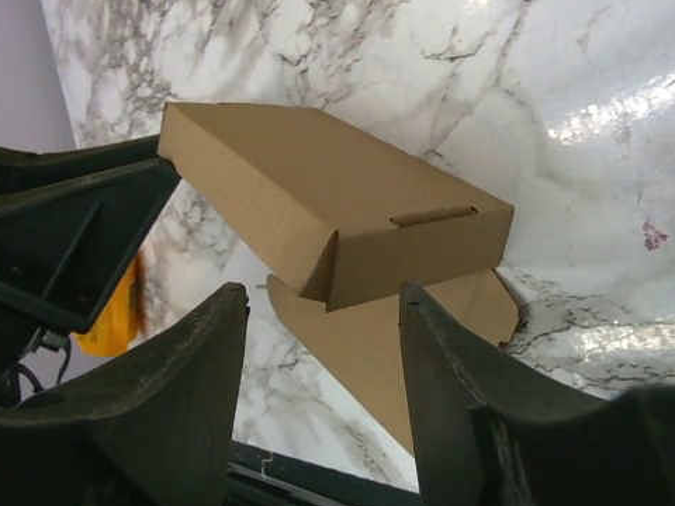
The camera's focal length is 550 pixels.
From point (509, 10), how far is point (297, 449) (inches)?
12.3
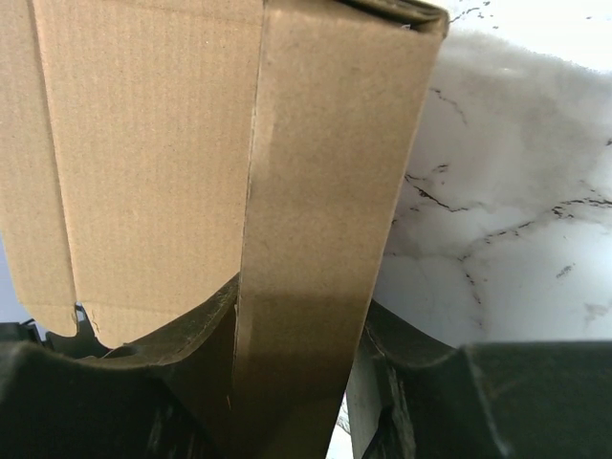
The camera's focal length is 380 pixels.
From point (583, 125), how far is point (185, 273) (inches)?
5.6
